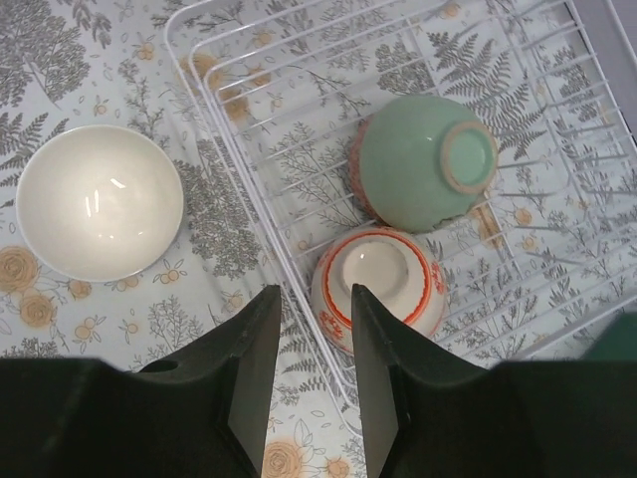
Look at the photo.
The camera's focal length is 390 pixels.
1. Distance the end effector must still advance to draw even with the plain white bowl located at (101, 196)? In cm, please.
17.0 cm
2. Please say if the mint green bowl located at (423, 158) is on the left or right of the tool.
right
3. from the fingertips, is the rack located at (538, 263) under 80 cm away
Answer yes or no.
yes
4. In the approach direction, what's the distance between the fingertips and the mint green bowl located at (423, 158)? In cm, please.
14.9 cm
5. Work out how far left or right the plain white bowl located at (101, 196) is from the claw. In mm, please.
left 192 mm
